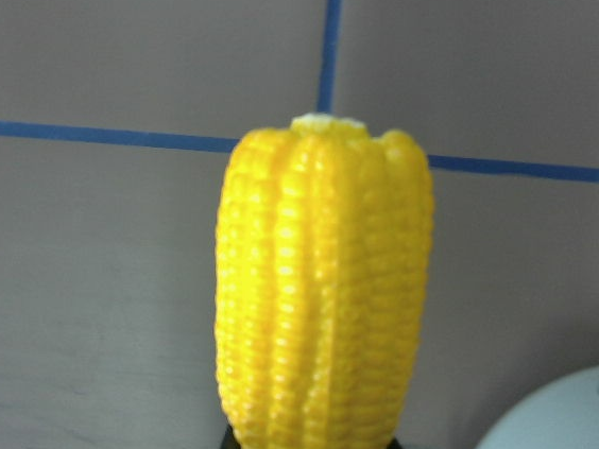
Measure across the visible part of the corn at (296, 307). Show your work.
True size ≈ 4.5 cm
Edges: (217, 303), (419, 315)
Apparent size = √((419 - 217)² + (315 - 303)²) = 202 px
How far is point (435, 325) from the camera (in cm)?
33.6
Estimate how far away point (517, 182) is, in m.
0.332
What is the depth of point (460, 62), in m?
0.328
